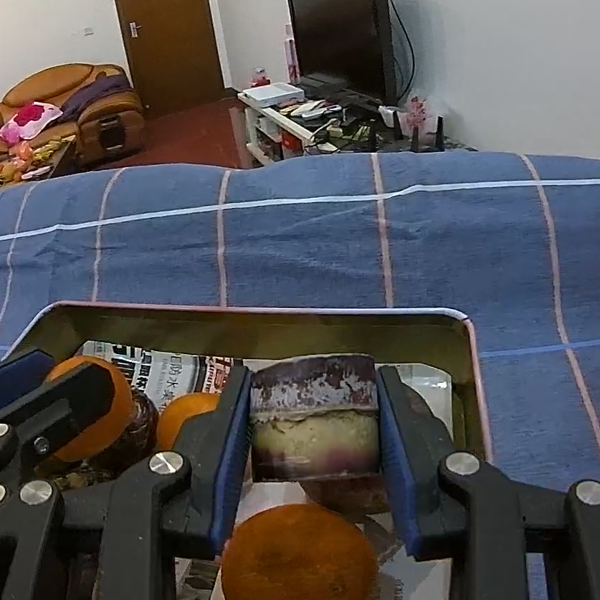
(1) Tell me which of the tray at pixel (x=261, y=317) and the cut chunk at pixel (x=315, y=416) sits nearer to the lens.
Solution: The cut chunk.
